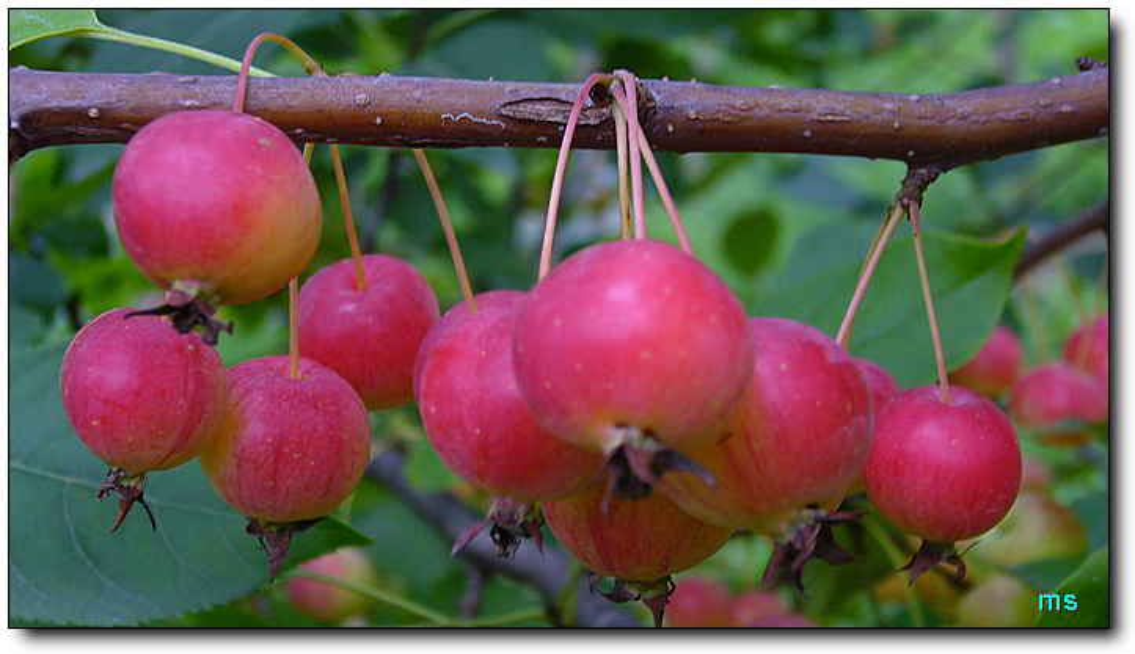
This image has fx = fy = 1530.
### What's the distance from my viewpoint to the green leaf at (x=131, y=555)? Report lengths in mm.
288 millimeters

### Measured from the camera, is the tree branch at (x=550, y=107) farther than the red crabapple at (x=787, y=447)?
yes

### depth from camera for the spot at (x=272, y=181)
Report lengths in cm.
21.1 centimeters

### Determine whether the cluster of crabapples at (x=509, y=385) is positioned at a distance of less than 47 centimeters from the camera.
yes

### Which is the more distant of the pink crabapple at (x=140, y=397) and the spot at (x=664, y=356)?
the pink crabapple at (x=140, y=397)

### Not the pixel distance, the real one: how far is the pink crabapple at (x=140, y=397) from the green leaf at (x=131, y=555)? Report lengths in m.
0.069 meters

